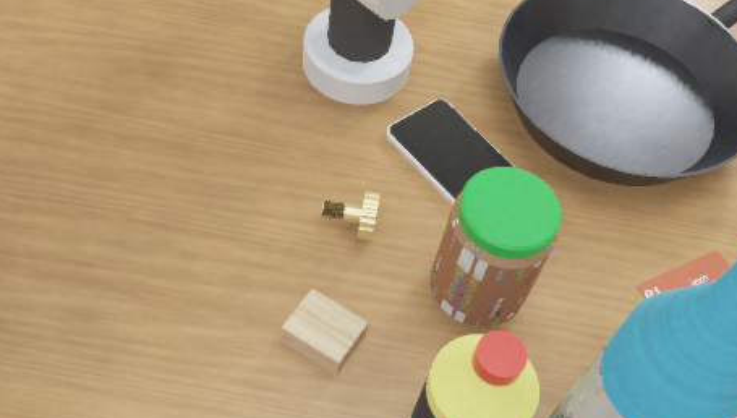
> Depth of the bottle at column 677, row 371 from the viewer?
43.3 cm.
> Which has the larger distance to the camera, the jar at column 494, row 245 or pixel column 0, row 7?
Pixel column 0, row 7.
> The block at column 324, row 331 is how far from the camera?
62.6 cm.
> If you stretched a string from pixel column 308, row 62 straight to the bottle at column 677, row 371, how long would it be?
45.3 cm.
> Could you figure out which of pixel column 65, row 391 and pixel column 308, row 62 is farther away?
Pixel column 308, row 62.
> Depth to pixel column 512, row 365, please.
49.5 cm.
